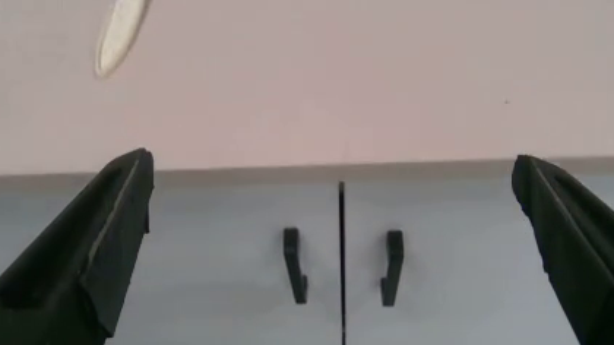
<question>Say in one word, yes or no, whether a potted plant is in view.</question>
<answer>No</answer>
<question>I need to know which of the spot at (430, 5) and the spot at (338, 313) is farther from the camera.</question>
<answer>The spot at (338, 313)</answer>
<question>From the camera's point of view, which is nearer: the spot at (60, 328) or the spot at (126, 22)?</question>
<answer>The spot at (60, 328)</answer>
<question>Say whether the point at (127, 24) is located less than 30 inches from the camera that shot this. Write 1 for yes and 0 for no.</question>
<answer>1</answer>
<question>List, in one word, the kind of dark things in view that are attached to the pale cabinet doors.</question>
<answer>Handles</answer>
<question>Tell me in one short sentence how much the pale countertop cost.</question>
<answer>I can't tell the countertop's price from a photo.</answer>
